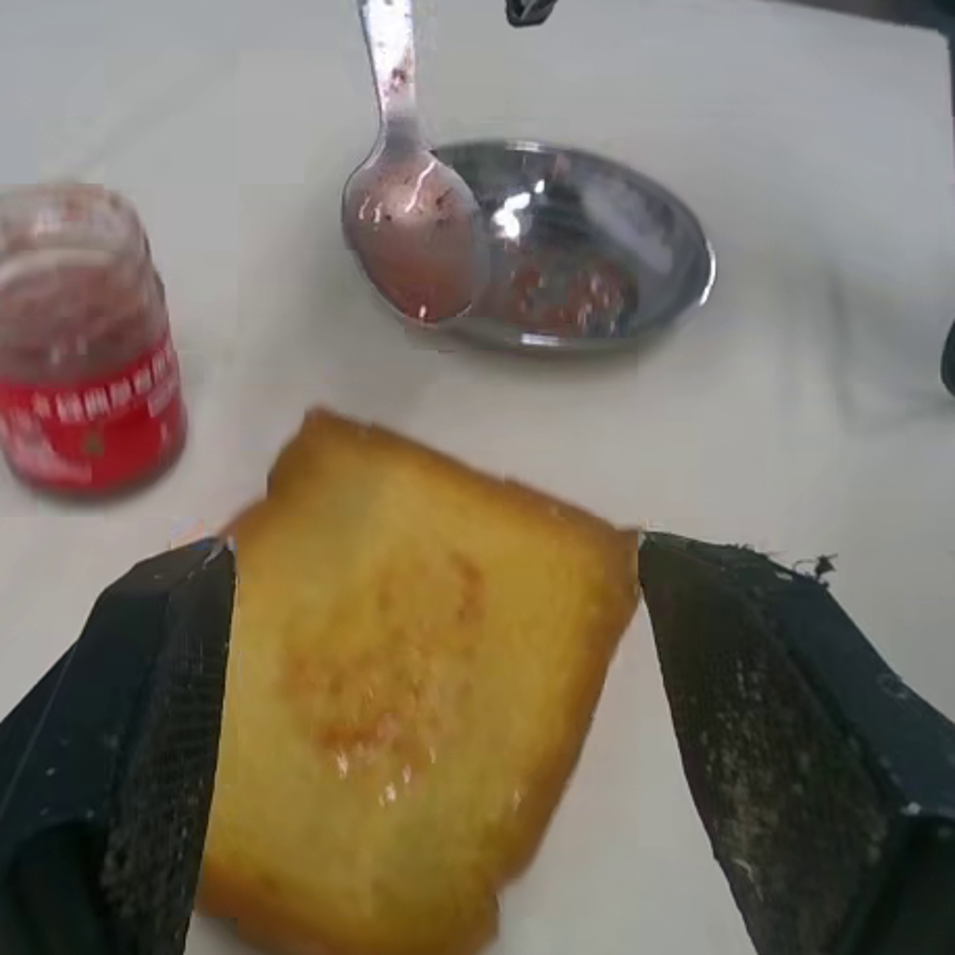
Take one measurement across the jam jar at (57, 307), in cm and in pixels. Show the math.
True size: about 8.8 cm
Opposite edges: (17, 188), (118, 488)
Apparent size = sqrt((118 - 17)^2 + (488 - 188)^2) = 317 px
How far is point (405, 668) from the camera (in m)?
0.201
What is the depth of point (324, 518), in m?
0.229
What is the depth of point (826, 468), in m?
0.276
